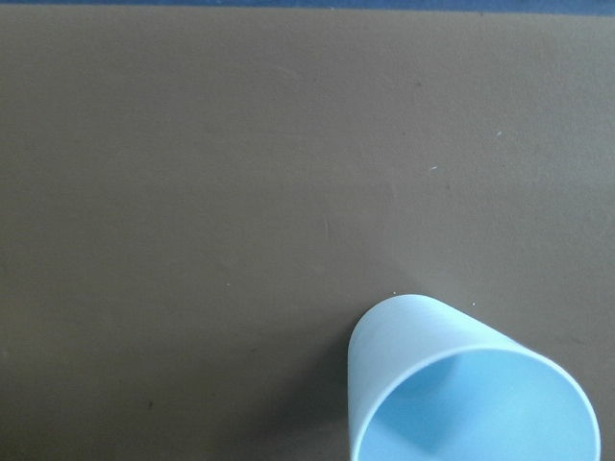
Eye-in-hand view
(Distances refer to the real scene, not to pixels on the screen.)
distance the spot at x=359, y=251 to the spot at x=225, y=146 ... 7.7 centimetres.
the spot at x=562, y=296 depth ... 21.6 centimetres.
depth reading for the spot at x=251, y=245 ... 20.5 centimetres.
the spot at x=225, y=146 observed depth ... 19.8 centimetres.
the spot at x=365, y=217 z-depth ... 20.5 centimetres.
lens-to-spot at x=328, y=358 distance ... 21.4 centimetres.
